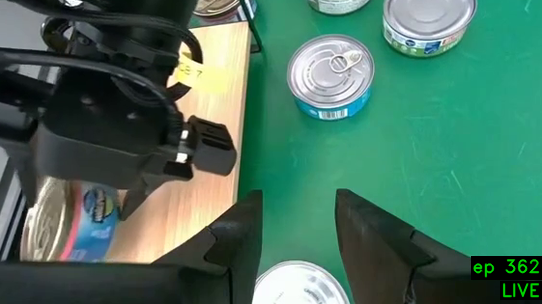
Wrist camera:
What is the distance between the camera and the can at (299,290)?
25.5 cm.
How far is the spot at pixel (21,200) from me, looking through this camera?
37.2 cm.
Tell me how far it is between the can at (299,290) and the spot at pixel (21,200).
34.6 cm.
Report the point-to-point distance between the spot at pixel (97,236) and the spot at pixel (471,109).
35.0 cm.
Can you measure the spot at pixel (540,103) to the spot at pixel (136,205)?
37.0 cm.
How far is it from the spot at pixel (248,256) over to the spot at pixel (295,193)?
24.0 cm.
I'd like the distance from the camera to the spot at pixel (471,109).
29.7 cm.
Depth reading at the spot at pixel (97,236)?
24.4 cm.
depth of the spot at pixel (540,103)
28.4 cm.
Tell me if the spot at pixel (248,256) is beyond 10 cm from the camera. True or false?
False.
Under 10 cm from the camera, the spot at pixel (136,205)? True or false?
False.
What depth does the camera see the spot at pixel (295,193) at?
31.2 cm.
